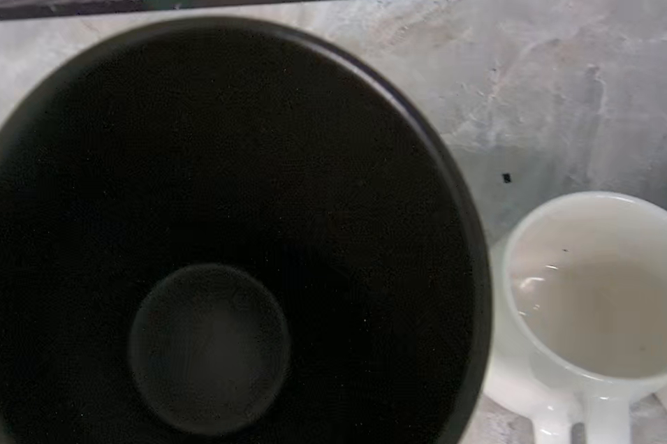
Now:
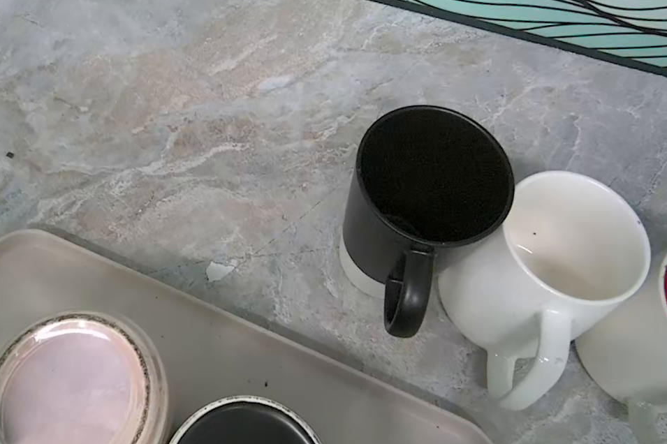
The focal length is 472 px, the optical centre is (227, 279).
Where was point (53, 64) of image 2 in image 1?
out of view
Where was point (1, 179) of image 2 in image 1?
out of view
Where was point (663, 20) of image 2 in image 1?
out of view
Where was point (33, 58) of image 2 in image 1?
out of view
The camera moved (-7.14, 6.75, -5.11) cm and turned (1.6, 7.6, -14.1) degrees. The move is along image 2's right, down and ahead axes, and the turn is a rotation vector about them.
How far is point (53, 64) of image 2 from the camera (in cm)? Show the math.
Match in image 1: out of view, so can't triangulate
Depth ≈ 43.9 cm
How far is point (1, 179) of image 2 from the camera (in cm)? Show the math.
Match in image 1: out of view, so can't triangulate
Depth ≈ 38.4 cm
